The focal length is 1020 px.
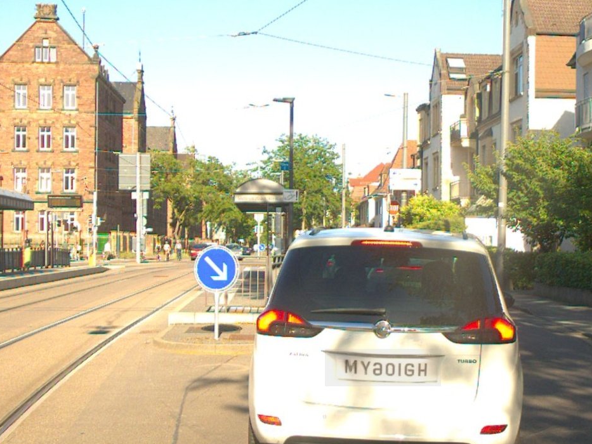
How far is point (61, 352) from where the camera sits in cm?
1464

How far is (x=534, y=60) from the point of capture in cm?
4955

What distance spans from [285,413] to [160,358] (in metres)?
8.37

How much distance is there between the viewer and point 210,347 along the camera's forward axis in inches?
572

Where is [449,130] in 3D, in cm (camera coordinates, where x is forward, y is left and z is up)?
(6685, -1007, 572)

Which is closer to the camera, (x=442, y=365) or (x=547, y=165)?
(x=442, y=365)

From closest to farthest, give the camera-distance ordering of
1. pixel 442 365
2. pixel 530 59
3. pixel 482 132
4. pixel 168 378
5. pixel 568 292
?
pixel 442 365 < pixel 168 378 < pixel 568 292 < pixel 530 59 < pixel 482 132

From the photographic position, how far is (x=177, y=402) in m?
9.95

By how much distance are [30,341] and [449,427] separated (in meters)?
11.2

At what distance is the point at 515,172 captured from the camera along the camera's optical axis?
112ft

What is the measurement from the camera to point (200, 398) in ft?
33.5

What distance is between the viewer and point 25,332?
694 inches

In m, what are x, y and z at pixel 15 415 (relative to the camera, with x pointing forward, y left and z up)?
(9.36, 2.53, -1.68)

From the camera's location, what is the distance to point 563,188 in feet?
98.4

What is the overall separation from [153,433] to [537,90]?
43855 mm

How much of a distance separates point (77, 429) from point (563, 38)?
147ft

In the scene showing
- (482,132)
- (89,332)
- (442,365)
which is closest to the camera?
(442,365)

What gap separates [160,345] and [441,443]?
9.26 metres

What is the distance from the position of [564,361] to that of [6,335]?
9.02 metres

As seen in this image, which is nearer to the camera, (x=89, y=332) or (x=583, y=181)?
(x=89, y=332)

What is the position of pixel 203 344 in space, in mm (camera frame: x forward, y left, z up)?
(14503, 1304, -1652)

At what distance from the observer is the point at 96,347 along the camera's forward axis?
603 inches

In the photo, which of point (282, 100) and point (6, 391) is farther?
point (282, 100)
